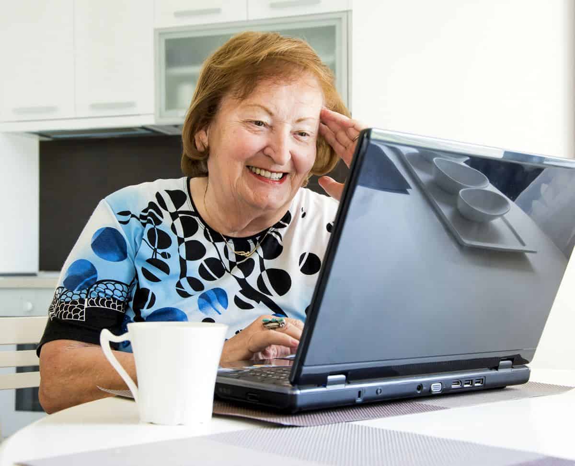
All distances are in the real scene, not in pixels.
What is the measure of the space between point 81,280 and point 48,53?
2.56 meters

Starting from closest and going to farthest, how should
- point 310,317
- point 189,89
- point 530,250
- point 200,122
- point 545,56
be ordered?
point 310,317, point 530,250, point 200,122, point 545,56, point 189,89

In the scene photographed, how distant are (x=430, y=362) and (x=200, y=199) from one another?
0.71 meters

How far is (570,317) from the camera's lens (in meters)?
2.64

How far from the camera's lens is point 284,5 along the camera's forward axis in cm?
305

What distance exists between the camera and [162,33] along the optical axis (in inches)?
127

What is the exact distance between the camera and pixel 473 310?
0.80 m

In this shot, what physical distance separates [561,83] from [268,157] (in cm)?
182

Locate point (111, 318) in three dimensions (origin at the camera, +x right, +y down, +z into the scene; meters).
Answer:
(-0.30, 0.14, 1.19)

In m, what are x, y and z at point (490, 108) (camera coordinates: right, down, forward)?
(0.81, -0.49, 2.79)

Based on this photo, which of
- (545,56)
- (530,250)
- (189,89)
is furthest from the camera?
(189,89)

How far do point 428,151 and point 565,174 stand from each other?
231 mm

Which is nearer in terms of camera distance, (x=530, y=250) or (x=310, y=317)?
(x=310, y=317)

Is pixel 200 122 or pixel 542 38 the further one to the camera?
pixel 542 38

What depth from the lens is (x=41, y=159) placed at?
3.79m

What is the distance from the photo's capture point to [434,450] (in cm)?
61

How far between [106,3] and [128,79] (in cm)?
38

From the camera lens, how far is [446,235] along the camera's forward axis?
0.72 meters

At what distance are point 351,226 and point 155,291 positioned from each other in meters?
0.68

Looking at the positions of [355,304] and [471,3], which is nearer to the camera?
[355,304]

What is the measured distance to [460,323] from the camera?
795 millimetres

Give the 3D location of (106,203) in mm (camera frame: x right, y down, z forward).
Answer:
(-335, -54, 1297)

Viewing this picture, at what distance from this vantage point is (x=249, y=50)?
4.39 ft
